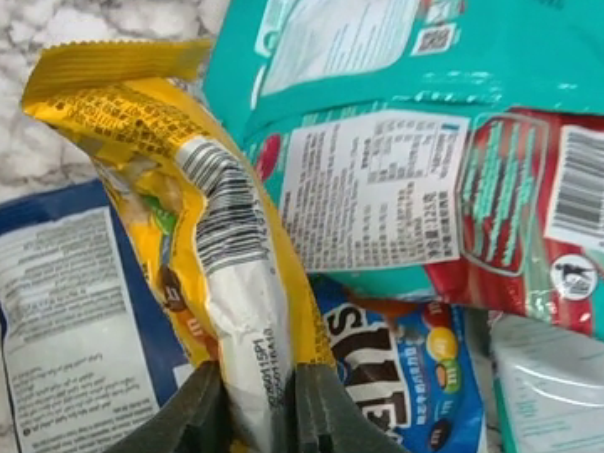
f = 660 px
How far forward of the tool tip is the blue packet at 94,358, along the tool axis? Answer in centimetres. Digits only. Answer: 4.9
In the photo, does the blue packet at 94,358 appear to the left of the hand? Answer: Yes
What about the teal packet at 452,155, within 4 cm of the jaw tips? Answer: No
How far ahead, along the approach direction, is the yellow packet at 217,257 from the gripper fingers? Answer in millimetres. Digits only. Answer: 14
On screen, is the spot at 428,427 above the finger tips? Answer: No
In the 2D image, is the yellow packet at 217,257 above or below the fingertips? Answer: Above
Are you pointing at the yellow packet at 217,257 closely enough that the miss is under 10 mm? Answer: No
